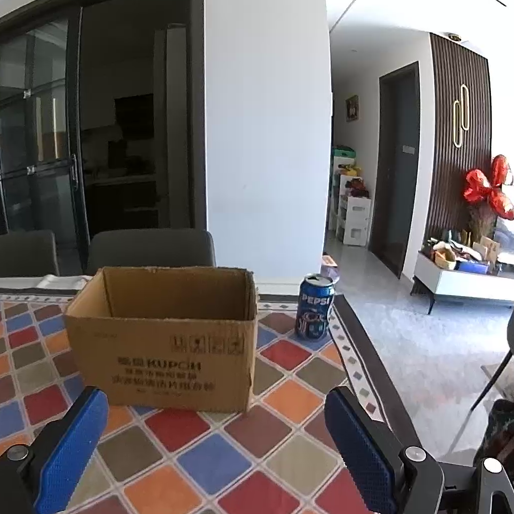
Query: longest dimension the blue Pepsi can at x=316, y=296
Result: Estimated 11.8 cm.
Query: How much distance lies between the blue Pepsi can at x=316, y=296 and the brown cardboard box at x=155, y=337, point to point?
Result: Best guess: 29.1 cm.
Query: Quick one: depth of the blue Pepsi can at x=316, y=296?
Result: Estimated at 50.1 cm.
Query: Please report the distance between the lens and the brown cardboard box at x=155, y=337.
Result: About 33.7 cm from the camera.
